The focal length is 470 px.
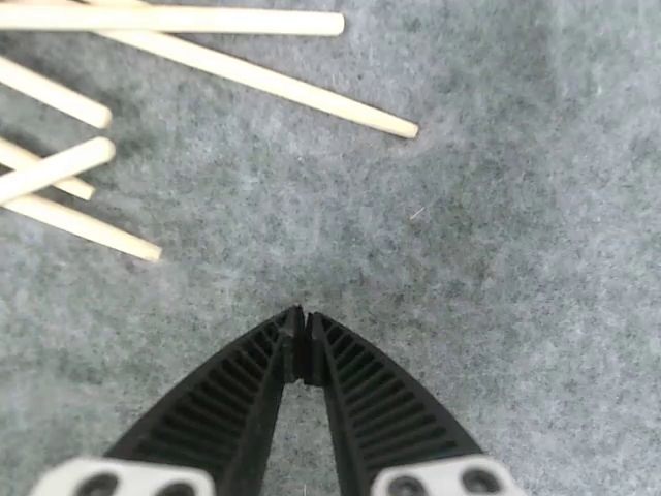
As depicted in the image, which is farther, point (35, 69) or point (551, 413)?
point (551, 413)

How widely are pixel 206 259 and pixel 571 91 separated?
0.12 metres

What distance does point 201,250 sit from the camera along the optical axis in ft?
0.42

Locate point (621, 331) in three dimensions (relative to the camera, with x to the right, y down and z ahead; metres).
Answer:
(0.096, 0.029, 0.154)

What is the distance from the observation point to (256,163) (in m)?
0.13

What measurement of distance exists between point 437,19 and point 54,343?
0.448 feet

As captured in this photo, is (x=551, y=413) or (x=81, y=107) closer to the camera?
(x=81, y=107)

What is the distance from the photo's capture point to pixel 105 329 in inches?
4.92

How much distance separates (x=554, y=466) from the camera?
155 mm

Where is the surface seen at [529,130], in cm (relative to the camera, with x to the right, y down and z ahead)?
(6.1, -3.4, 14.2)

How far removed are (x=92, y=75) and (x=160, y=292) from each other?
5.8 cm

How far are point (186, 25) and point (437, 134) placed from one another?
0.07 m

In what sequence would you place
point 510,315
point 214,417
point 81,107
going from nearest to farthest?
1. point 214,417
2. point 81,107
3. point 510,315

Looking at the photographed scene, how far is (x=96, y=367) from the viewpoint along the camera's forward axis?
0.411ft

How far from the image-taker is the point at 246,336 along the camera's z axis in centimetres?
11.2

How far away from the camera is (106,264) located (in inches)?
4.86

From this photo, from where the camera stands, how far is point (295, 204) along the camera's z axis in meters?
0.13

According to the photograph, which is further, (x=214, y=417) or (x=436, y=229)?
(x=436, y=229)

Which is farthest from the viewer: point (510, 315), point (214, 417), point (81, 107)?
point (510, 315)

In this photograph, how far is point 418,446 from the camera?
0.08 m

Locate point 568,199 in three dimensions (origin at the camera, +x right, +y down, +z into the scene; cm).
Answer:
(7.5, -1.3, 14.6)

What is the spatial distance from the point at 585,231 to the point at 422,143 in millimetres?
60

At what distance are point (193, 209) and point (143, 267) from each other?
2.0cm
